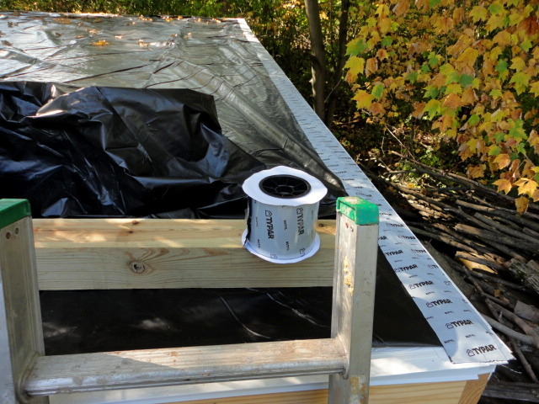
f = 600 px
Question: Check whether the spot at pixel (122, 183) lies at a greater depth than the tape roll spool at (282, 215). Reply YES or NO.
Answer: YES

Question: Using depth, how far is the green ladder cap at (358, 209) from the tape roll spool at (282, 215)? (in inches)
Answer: 9.9 inches

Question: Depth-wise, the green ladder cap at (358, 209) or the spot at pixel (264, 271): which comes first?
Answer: The green ladder cap at (358, 209)

